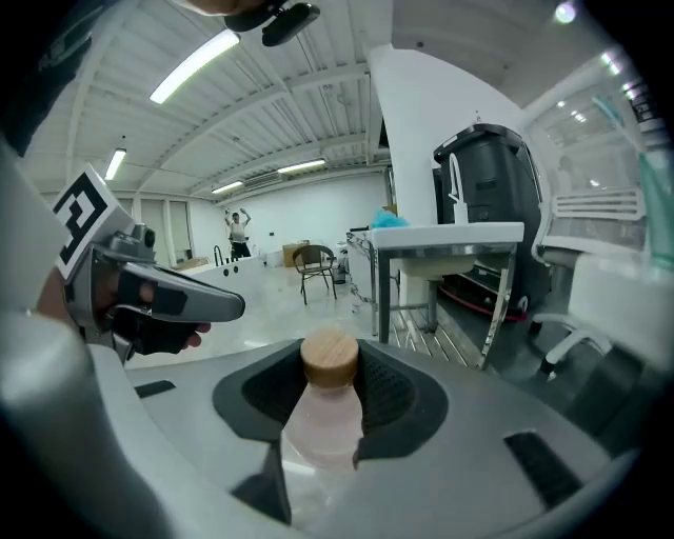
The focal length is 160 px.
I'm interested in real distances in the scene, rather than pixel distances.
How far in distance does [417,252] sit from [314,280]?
2.633 meters

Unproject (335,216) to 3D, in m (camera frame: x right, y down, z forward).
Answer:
(0.080, -1.460, 4.617)

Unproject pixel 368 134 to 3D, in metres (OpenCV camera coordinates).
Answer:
(0.667, -2.475, 2.474)

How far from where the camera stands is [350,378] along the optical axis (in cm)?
8.1

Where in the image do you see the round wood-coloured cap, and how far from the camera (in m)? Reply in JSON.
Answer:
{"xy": [329, 359], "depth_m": 0.077}

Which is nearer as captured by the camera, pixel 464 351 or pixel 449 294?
pixel 464 351

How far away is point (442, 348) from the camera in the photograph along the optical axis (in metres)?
0.592

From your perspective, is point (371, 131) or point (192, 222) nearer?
point (371, 131)

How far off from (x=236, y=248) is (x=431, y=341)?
169.47 inches

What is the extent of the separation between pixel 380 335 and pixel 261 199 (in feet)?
18.087

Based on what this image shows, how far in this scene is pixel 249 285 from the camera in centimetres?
241.8

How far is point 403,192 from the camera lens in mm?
1034

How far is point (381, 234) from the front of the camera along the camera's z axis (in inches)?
15.14

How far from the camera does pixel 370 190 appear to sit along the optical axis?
14.302 ft

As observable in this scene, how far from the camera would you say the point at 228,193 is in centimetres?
445.5

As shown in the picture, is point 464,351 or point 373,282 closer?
point 464,351

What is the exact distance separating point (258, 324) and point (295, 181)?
4.228m

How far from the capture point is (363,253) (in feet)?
4.702
